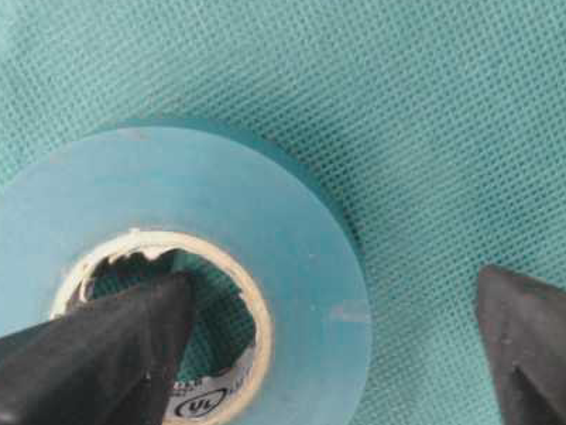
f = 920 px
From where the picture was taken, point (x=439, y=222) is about 16.5cm away.
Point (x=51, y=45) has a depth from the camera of 16.2cm.
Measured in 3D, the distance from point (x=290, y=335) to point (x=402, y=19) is 5.7cm.
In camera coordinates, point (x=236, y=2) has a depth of 15.9cm.
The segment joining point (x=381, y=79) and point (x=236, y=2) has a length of 2.8cm.
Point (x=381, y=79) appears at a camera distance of 16.0cm.
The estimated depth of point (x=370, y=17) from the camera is 15.8cm.
